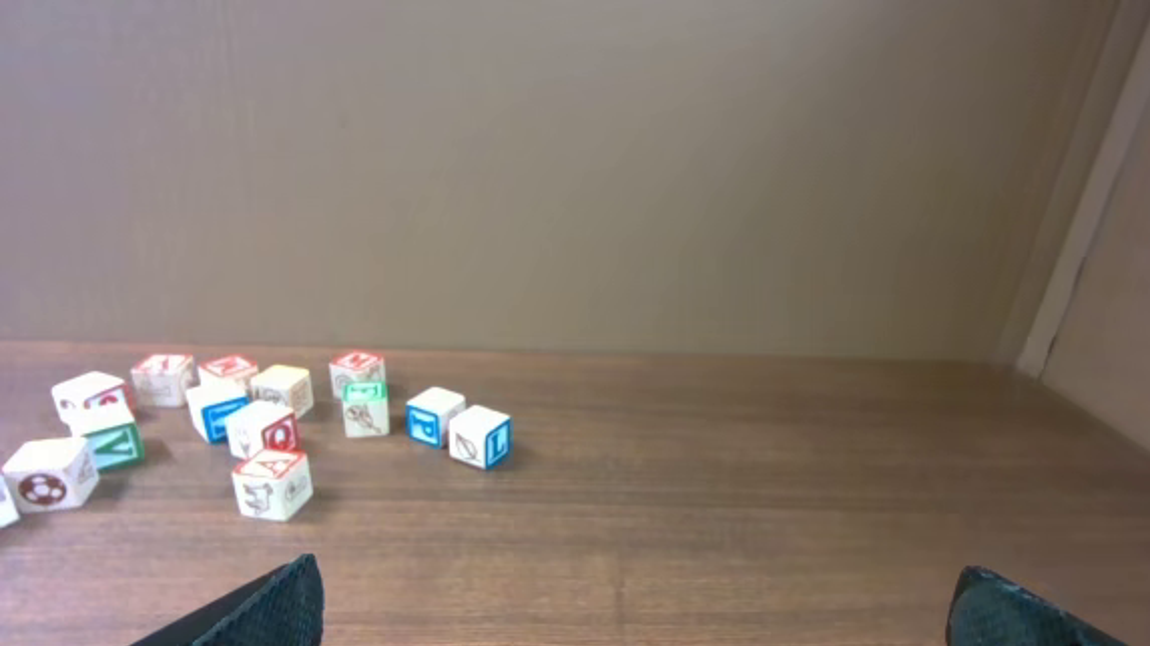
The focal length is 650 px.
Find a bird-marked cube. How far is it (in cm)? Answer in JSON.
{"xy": [269, 478], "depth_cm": 37.6}
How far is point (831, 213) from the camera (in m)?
0.613
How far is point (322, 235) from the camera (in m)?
0.560
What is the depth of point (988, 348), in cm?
70.3
